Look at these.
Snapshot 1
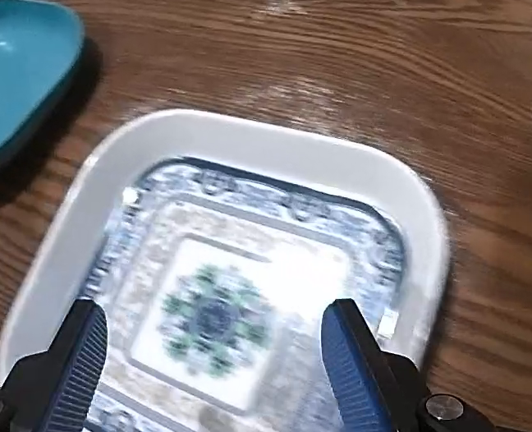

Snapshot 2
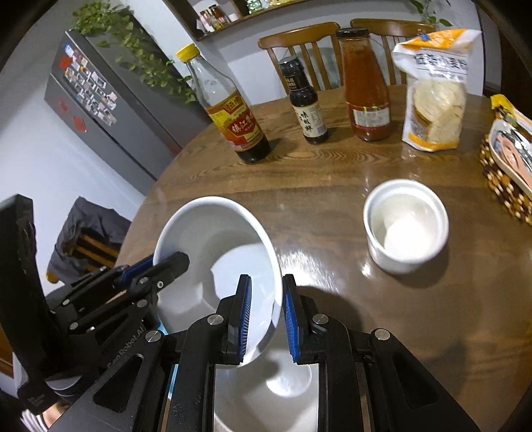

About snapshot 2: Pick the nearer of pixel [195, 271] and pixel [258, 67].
Pixel [195, 271]
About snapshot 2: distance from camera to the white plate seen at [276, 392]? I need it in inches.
Approximately 6.7 inches
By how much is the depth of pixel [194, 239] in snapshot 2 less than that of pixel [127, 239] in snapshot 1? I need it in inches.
1.5 inches
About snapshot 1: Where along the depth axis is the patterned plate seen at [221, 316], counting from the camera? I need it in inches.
Approximately 7.2 inches
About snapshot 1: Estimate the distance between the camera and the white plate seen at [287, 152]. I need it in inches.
Approximately 7.5 inches
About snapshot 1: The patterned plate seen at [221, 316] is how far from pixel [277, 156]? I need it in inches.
Approximately 2.5 inches
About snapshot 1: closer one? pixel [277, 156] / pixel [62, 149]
Pixel [277, 156]
